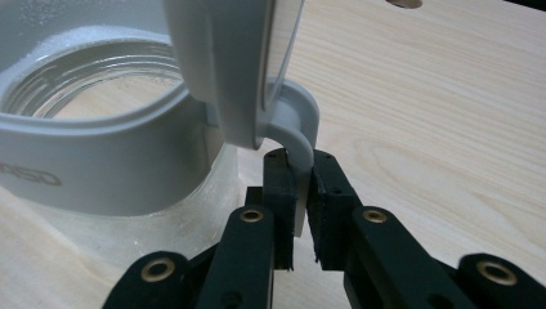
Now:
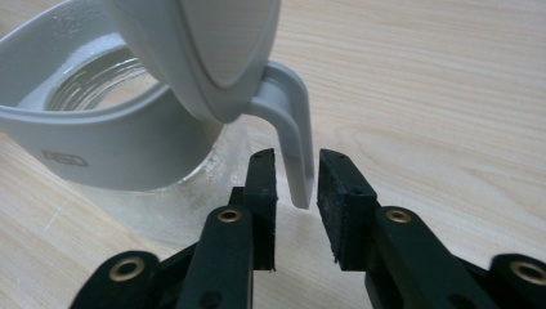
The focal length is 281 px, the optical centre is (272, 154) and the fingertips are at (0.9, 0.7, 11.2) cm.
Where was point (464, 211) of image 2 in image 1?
[473, 234]
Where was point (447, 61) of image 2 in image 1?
[456, 87]
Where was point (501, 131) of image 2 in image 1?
[504, 161]
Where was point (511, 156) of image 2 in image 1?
[514, 186]
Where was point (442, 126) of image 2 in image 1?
[453, 150]
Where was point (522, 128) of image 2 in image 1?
[522, 160]
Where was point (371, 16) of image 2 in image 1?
[385, 31]
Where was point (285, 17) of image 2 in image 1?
[302, 19]
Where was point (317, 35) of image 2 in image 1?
[334, 43]
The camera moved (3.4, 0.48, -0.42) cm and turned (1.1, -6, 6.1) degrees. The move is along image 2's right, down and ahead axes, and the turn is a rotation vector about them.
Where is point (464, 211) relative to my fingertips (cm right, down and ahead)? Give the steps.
In image 1: (473, 234)
Lens distortion: small
With the camera's turn undone = (473, 234) rotated by (-1.1, 6, -6.1) degrees = (531, 222)
Parallax in x = 531 - 464 = 67 px
Pixels from centre = 531 - 272 = 259 px
Depth = (focal length * move right - pixels from centre * move ahead) / parallax = (281 * 3.4 - 259 * (-0.42)) / 67 = (955.4 - (-108.78)) / 67 = 1064.18 / 67 = 15.9 cm
Right of the camera = (x - centre x) * depth / focal length = (464 - 272) * 15.9 / 281 = 10.9 cm
Down from the camera = (y - centre y) * depth / focal length = (211 - 154) * 15.9 / 281 = 3.2 cm
From the fingertips = (right, down, depth) - fingertips = (10.9, 3.2, 15.9) - (0.9, 0.7, 11.2) = (10.0, 2.5, 4.7) cm
If I closed now, would that point be between the fingertips? no
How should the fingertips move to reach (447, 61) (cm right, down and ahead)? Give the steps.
In image 1: (456, 87)
Lens distortion: small
With the camera's turn undone = (456, 87) rotated by (-1.1, 6, -6.1) degrees = (491, 66)
Parallax in x = 491 - 447 = 44 px
Pixels from centre = 491 - 272 = 219 px
Depth = (focal length * move right - pixels from centre * move ahead) / parallax = (281 * 3.4 - 219 * (-0.42)) / 44 = (955.4 - (-91.98)) / 44 = 1047.38 / 44 = 23.8 cm
Right of the camera = (x - centre x) * depth / focal length = (447 - 272) * 23.8 / 281 = 14.8 cm
Down from the camera = (y - centre y) * depth / focal length = (61 - 154) * 23.8 / 281 = -7.9 cm
From the fingertips = (right, down, depth) - fingertips = (14.8, -7.9, 23.8) - (0.9, 0.7, 11.2) = (13.9, -8.6, 12.6) cm
If I closed now, would that point be between the fingertips? no
